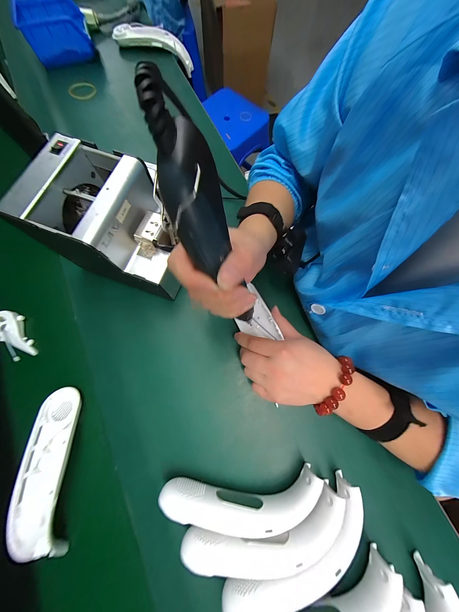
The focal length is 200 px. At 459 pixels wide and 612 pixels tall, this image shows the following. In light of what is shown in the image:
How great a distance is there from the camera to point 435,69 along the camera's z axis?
0.14 m

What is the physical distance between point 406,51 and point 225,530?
0.46 metres

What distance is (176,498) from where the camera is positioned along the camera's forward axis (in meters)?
0.24

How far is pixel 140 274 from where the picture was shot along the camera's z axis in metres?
0.28

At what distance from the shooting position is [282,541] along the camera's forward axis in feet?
0.76

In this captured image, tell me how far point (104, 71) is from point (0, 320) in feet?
2.07

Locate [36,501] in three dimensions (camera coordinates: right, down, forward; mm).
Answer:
(-244, 246, 249)

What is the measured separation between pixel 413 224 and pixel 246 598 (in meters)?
0.41

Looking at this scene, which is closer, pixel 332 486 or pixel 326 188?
pixel 326 188

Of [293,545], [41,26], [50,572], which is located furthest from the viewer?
[41,26]

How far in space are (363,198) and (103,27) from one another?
2.811 feet

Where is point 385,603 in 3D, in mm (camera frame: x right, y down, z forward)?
(172, 328, 219)

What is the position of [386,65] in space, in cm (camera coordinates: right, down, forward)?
(11.9, -18.2, 15.0)

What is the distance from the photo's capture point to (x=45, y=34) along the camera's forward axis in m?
0.43

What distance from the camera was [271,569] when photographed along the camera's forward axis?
0.22 meters

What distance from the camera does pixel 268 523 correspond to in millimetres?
231

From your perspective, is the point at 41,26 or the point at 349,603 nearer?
the point at 349,603

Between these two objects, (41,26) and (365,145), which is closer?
(365,145)

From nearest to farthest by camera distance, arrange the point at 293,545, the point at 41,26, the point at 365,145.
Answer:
the point at 365,145 → the point at 293,545 → the point at 41,26

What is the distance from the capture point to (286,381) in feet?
0.78

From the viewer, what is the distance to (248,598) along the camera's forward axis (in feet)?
0.70

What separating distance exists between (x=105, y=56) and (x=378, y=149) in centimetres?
71.8

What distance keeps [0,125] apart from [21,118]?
3.6 centimetres
